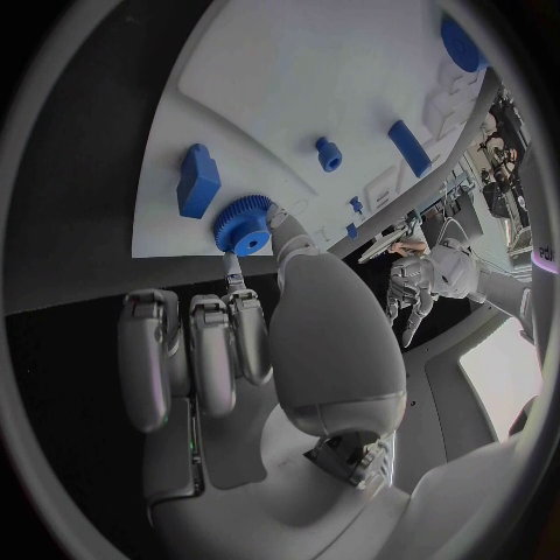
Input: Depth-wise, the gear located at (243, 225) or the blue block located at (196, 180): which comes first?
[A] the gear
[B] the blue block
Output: B
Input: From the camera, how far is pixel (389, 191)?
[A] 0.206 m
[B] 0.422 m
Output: A
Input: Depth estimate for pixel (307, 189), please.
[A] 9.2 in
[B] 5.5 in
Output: B
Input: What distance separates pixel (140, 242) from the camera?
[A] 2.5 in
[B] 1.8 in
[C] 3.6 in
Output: C
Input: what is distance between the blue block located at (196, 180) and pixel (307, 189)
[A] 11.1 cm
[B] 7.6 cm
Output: A
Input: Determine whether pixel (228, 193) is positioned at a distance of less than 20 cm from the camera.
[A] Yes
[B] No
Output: A
